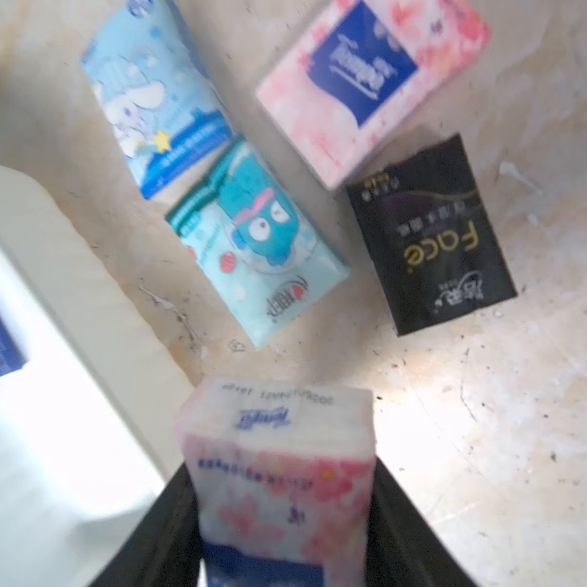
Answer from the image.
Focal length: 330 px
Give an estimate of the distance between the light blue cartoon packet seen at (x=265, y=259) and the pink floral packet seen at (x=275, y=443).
approximately 0.080 meters

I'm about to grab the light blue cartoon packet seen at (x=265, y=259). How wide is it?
approximately 0.047 meters

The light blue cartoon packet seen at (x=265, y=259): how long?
approximately 0.067 meters

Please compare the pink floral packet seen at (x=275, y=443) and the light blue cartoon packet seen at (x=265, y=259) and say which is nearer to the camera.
the pink floral packet

